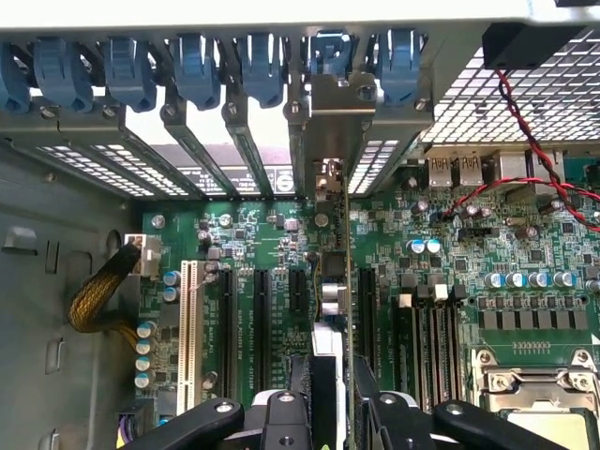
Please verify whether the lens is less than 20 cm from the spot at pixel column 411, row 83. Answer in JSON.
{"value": true}
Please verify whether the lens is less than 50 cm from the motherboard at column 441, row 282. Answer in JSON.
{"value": true}
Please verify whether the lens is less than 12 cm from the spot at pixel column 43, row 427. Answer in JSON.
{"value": false}
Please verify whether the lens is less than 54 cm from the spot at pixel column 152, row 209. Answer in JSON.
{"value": true}
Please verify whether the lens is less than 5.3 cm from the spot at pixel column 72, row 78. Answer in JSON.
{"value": false}
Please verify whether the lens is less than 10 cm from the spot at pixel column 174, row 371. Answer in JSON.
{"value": false}
